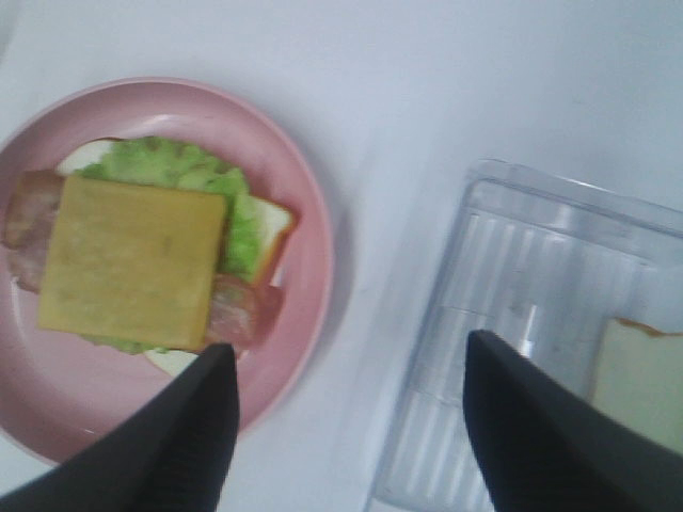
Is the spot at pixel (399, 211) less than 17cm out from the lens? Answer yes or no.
No.
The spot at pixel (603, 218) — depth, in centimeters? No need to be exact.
27cm, roughly.
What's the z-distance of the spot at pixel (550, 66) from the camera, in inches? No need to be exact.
Looks like 12in.
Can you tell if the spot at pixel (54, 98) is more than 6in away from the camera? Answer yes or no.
Yes.
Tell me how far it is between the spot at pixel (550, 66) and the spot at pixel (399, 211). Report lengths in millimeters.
I get 124mm.
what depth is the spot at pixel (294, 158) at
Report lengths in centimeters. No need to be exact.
It's 28cm away.
